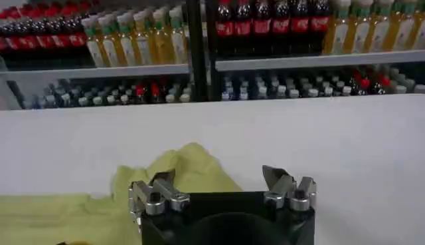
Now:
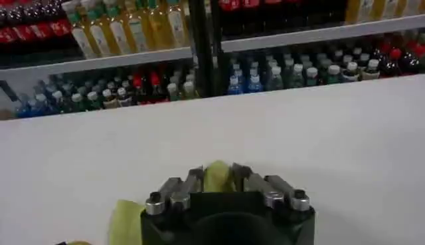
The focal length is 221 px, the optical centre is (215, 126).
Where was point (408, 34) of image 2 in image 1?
[376, 68]
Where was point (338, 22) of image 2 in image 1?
[316, 53]
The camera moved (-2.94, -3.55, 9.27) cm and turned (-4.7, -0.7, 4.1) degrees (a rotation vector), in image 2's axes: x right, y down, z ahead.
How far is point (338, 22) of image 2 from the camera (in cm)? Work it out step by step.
Match in image 1: (316, 53)
Lens distortion: small
Corrected for the turn = (316, 53) rotated by (4.7, 0.7, -4.1) degrees = (316, 24)
Disparity in x = 316 - 338 = -22 px
Pixels from centre = 316 - 215 = 101 px
Depth = (focal length * move right - pixels from centre * move ahead) / disparity = (221 * (-2.94) - 101 * 9.27) / (-22) = (-649.74 - 936.27) / (-22) = -1586.01 / (-22) = 72.1 cm
